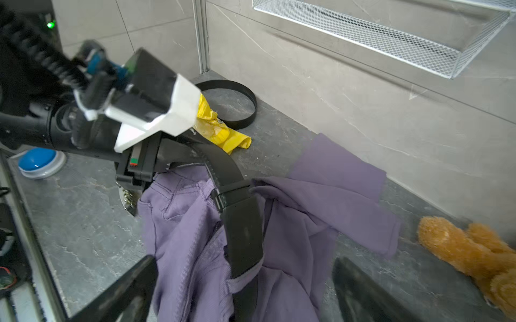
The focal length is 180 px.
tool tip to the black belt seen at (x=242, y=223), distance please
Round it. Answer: 6 centimeters
